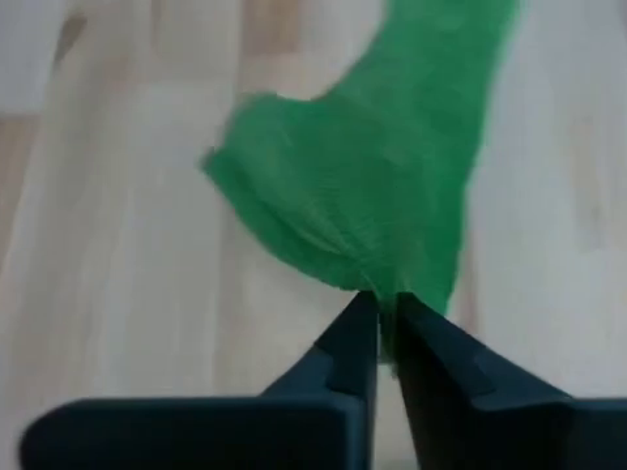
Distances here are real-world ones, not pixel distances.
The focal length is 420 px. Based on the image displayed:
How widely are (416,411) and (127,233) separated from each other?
13.7cm

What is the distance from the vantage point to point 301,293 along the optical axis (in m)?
0.158

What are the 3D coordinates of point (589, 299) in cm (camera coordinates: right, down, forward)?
(9.9, 2.3, 14.4)

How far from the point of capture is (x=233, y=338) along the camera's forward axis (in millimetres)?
155

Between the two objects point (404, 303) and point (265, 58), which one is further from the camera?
point (265, 58)

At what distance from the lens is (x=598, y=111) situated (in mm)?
166

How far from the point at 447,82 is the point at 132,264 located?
0.484ft

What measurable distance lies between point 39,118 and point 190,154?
2.92 inches

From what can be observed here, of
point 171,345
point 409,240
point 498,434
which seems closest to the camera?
point 498,434

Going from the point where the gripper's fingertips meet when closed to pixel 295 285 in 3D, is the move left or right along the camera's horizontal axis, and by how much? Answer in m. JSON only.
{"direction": "left", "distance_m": 0.025}

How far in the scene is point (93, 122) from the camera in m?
0.194

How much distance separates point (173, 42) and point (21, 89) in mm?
72

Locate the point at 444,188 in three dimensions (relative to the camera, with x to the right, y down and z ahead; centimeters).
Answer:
(5.0, -1.8, 15.7)

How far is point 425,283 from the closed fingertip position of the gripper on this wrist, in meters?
0.035

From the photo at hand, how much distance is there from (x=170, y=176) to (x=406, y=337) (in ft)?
0.427

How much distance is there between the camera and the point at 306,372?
0.066 metres

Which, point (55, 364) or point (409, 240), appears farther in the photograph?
point (55, 364)

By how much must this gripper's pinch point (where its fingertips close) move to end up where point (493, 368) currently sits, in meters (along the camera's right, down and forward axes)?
(0.009, 0.002, -0.044)

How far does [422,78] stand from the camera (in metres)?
0.176

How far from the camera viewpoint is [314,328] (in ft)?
0.501

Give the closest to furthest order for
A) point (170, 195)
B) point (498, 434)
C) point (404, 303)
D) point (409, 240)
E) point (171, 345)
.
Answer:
1. point (498, 434)
2. point (404, 303)
3. point (409, 240)
4. point (171, 345)
5. point (170, 195)

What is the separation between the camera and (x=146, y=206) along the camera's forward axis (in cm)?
17.7

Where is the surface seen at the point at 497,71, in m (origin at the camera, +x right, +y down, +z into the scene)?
(0.080, -0.071, 0.177)

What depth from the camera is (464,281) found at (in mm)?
151

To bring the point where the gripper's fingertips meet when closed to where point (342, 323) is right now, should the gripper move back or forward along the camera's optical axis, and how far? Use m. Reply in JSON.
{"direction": "back", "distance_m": 0.022}
